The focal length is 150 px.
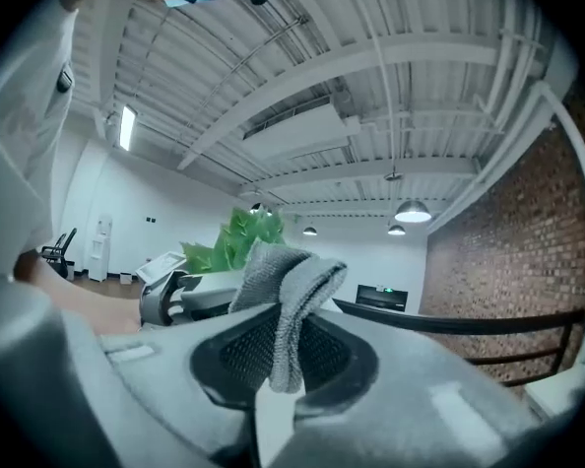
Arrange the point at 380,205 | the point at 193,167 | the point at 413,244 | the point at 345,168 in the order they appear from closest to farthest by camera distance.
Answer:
the point at 345,168
the point at 193,167
the point at 380,205
the point at 413,244

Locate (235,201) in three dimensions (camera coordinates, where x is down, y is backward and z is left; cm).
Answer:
(-99.9, -435.0, 174.2)

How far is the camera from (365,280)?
17.077 feet

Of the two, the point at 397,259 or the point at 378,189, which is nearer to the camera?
the point at 378,189

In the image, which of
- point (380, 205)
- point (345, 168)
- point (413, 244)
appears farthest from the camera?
point (413, 244)

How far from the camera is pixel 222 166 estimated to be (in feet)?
10.65

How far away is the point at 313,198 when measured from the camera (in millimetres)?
4720

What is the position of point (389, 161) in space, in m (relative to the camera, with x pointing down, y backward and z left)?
(-1.247, -2.148, -1.674)

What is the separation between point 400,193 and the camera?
10.649ft

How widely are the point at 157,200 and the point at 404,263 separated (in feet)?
24.60

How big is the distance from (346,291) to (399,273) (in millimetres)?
2105

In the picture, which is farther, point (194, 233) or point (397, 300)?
point (397, 300)

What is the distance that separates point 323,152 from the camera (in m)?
2.40

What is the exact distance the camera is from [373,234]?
5214mm

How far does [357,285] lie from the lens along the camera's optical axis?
210.51 inches

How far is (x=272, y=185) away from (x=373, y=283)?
192.44 inches

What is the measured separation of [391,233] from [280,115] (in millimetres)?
4157

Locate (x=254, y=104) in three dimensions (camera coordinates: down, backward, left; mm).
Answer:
(-1407, -1287, 409)

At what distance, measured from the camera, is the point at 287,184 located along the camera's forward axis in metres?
3.33

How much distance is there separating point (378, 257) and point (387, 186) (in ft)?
9.65

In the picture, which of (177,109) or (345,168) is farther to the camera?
(345,168)

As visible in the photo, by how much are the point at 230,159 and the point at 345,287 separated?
573.5cm

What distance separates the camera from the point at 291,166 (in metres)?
3.01
